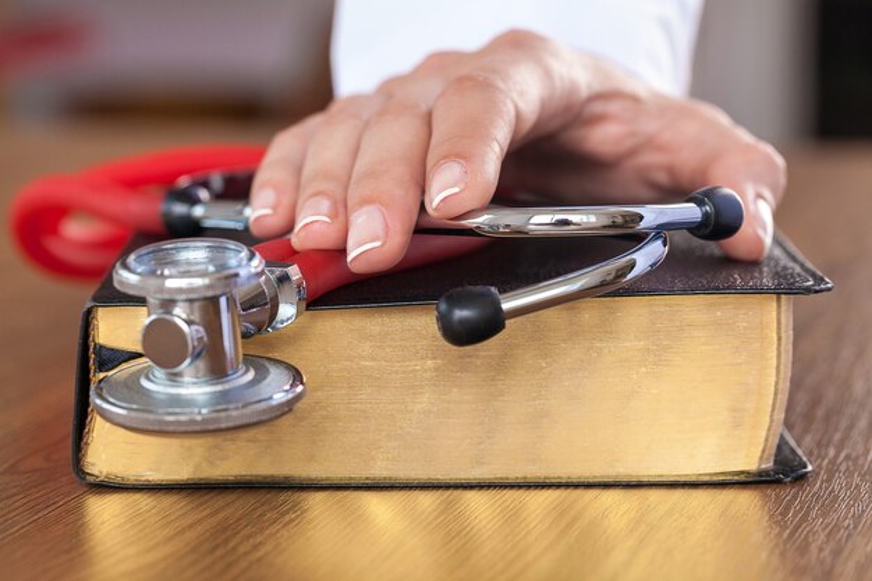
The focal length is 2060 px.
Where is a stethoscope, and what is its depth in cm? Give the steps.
Location: (279, 297)
Edges: (39, 264), (736, 230)
Span in the image = √((736 − 39)² + (264 − 230)²) = 698 px
True span ≈ 14.8 cm
Distance = focal length × true span ÷ span in the image = 2060 × 14.8 ÷ 698 = 43.7 cm
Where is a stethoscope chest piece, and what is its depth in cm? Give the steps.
Location: (194, 344)
Edges: (185, 241), (199, 431)
Span in the image = √((199 − 185)² + (431 − 241)²) = 191 px
True span ≈ 3.9 cm
Distance = focal length × true span ÷ span in the image = 2060 × 3.9 ÷ 191 = 42.1 cm
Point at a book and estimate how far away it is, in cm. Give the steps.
Location: (503, 390)
Edges: (74, 424), (787, 357)
Span in the image = √((787 − 74)² + (424 − 357)²) = 716 px
True span ≈ 15.8 cm
Distance = focal length × true span ÷ span in the image = 2060 × 15.8 ÷ 716 = 45.5 cm
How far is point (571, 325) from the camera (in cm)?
45.2
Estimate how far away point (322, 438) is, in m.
0.45
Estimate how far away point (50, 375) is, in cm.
55.9
